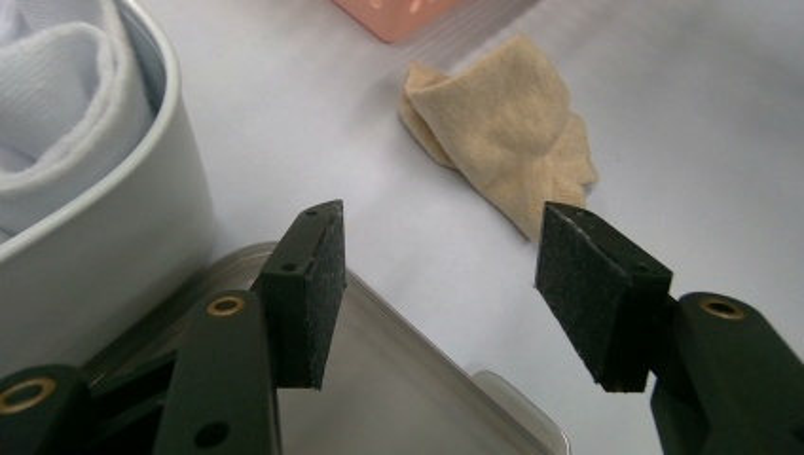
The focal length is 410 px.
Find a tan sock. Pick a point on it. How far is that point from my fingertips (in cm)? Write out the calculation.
Where the fingertips would meet: pixel (438, 234), depth ≈ 11.2 cm
Tan sock: pixel (490, 118), depth ≈ 16.7 cm
Ahead = object depth − fingertip depth = 16.7 − 11.2 = 5.5 cm
Right of the fingertips ≈ 2.6 cm
Down from the fingertips ≈ -4.6 cm
Distance = √(ahead² + right² + down²) = √(5.5² + 2.6² + (-4.6)²) = 7.6 cm
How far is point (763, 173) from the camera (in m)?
0.236
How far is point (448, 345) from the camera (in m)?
0.157
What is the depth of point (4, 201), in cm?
7.1
